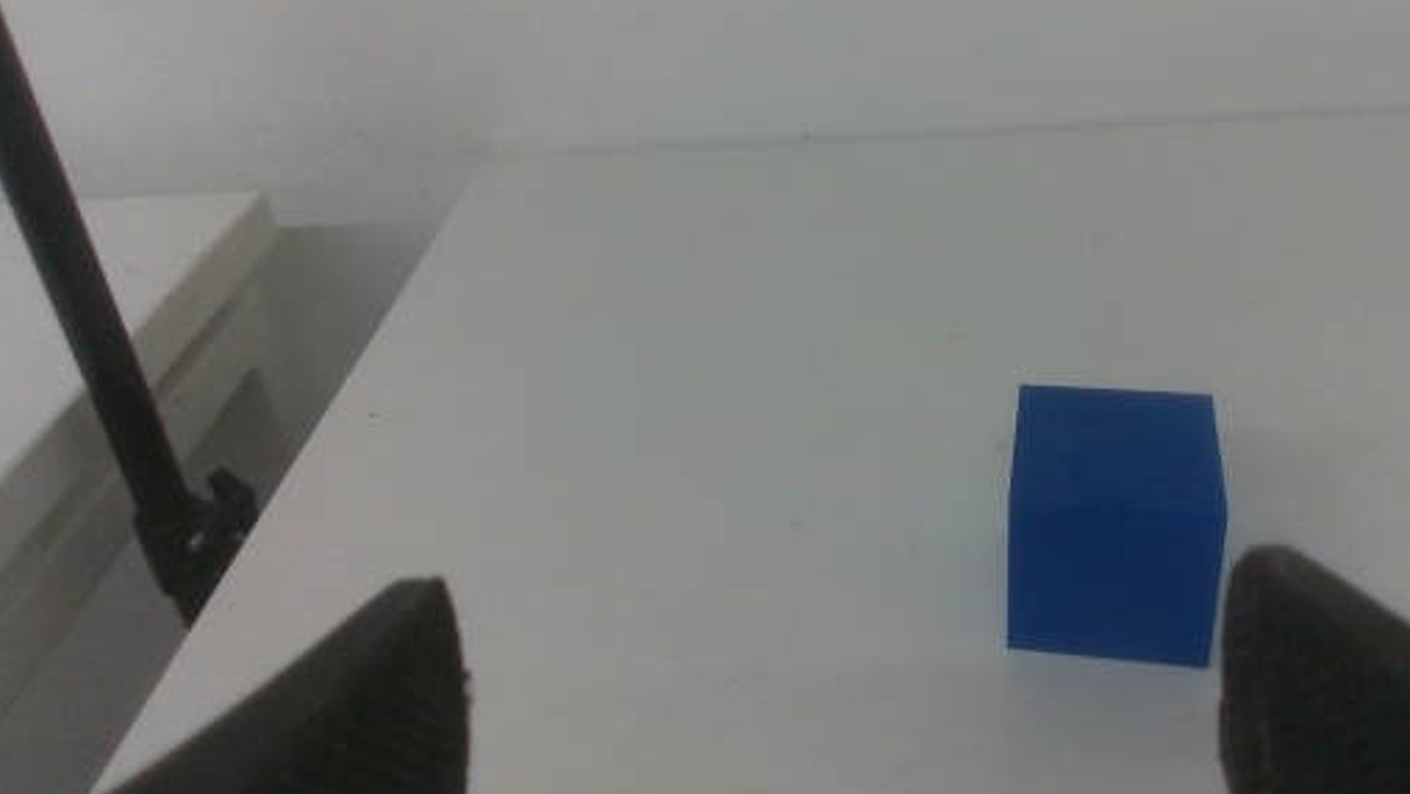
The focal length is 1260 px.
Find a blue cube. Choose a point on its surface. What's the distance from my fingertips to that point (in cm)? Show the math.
Where the fingertips would meet: pixel (854, 660), depth ≈ 11.9 cm
Blue cube: pixel (1114, 523), depth ≈ 30.3 cm
Ahead = object depth − fingertip depth = 30.3 − 11.9 = 18.4 cm
Right of the fingertips ≈ 6.8 cm
Down from the fingertips ≈ 1.5 cm
Total distance = √(ahead² + right² + down²) = √(18.4² + 6.8² + 1.5²) = 19.7 cm
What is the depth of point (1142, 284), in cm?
49.4
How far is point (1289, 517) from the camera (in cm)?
37.0
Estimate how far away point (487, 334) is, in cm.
50.5
